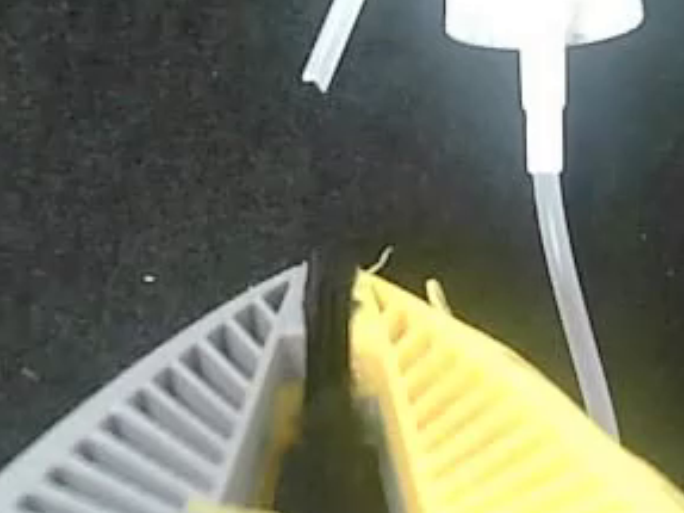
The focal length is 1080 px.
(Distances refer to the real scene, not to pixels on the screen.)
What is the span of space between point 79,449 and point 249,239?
0.05m

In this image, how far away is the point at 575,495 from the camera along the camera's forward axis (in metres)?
0.09

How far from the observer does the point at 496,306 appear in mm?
140

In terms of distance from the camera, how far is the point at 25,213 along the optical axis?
14.2 cm

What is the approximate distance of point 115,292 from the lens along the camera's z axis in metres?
0.14

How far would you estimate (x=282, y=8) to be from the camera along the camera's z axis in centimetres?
14.1

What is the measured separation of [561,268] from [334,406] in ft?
0.11

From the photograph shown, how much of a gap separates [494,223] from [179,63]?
4.6 cm

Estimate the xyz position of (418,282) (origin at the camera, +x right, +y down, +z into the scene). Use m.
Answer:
(0.010, 0.003, 0.140)

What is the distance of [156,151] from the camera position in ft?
0.46

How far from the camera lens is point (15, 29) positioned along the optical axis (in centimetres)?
14.1

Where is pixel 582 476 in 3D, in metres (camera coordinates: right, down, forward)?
(0.020, 0.018, 0.092)

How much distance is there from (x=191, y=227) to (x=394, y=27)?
0.04 meters

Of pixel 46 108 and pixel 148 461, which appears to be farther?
pixel 46 108

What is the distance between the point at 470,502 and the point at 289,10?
0.07m

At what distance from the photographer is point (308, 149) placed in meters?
0.14

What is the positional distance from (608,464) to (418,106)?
62 mm

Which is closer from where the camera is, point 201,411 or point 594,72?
point 201,411

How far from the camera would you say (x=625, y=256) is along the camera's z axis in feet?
0.46

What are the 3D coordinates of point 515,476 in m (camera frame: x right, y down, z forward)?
(0.015, 0.019, 0.095)
